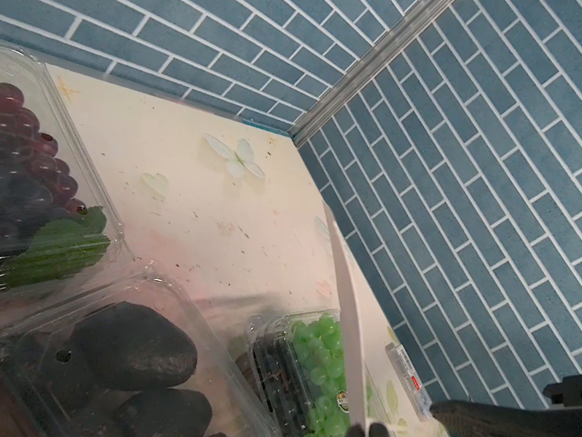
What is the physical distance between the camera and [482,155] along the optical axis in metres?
0.64

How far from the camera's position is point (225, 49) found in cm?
61.7

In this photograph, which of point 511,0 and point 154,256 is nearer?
point 154,256

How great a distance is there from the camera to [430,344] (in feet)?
2.37

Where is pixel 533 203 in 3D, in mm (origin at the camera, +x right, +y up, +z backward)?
(420, 23, -588)

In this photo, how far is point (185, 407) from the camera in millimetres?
316

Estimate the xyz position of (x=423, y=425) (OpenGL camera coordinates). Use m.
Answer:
(0.227, -0.327, -0.613)

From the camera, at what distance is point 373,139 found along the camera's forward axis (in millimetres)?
777

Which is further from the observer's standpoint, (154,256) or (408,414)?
(408,414)

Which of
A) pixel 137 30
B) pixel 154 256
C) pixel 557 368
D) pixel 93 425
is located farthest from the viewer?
pixel 557 368

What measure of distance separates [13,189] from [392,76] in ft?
2.11

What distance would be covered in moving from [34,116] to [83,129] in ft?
0.41

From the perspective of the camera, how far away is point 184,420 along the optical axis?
30.7 cm

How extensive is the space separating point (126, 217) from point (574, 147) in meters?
0.65

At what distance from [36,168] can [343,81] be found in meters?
0.61

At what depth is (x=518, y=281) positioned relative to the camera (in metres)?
0.61

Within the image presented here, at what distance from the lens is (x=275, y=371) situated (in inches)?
14.79

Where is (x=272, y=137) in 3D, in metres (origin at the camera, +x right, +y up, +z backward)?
(-0.028, 0.151, -0.782)

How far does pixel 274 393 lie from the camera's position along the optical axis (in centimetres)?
36.4

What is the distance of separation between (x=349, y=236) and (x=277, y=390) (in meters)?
0.50

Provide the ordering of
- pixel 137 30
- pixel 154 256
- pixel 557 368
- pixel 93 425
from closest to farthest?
1. pixel 93 425
2. pixel 154 256
3. pixel 137 30
4. pixel 557 368

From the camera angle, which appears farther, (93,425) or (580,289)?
(580,289)

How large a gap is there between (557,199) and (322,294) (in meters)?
0.42
